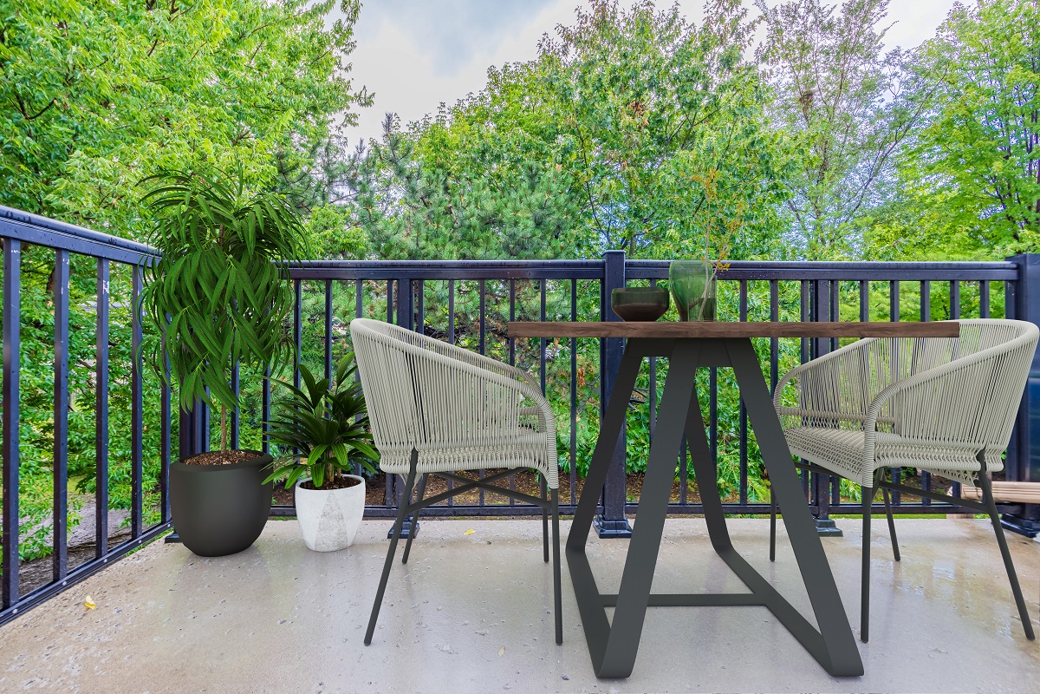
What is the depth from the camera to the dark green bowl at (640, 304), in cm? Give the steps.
Edges: (611, 304), (669, 303)
Physical size across the view ≈ 17.5 cm
Size in pixels = √((669 - 611)² + (304 - 303)²) = 58 px
Focal length ≈ 500 px
Distance from the camera = focal length · physical size / size in pixels = 500 · 17.5 / 58 = 150.9 cm
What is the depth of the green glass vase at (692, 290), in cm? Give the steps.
Edges: (692, 259), (692, 321)
Physical size across the view ≈ 18.4 cm
Size in pixels = 321 - 259 = 62 px
Distance from the camera = focal length · physical size / size in pixels = 500 · 18.4 / 62 = 148.4 cm
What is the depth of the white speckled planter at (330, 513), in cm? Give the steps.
Edges: (343, 475), (343, 548)
Physical size across the view ≈ 26.4 cm
Size in pixels = 548 - 475 = 73 px
Distance from the camera = focal length · physical size / size in pixels = 500 · 26.4 / 73 = 180.8 cm
